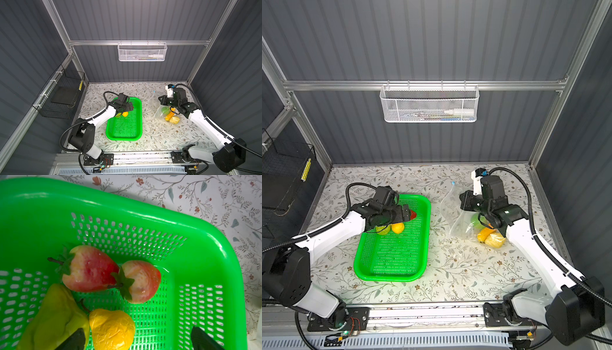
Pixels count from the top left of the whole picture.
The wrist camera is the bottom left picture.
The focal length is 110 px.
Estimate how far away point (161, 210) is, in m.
0.11
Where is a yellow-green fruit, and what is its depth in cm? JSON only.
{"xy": [49, 322], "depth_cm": 11.0}
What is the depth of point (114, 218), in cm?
10.6
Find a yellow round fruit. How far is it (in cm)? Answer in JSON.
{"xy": [112, 334], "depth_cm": 12.6}
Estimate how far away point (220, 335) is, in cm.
14.0
